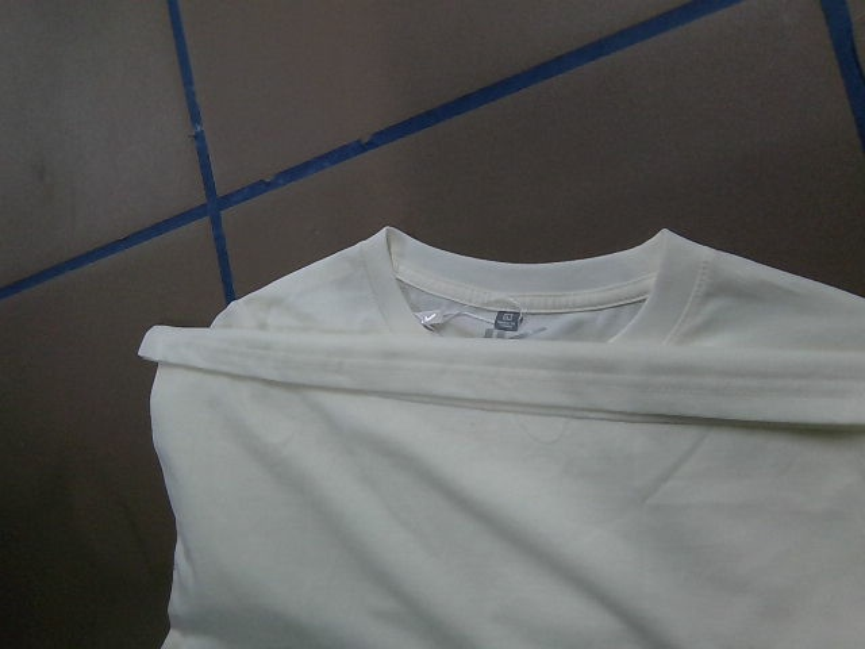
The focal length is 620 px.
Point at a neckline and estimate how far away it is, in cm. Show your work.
Pixel: (662, 271)
Opposite edges: (370, 284), (699, 287)
Size in pixels = sqrt((699 - 370)**2 + (287 - 284)**2) = 329 px
Actual size ~ 19.2 cm
Depth = focal length * actual size / size in pixels = 620 * 19.2 / 329 = 36.2 cm
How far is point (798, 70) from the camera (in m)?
0.31
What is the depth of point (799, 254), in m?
0.31
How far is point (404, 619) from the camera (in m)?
0.39
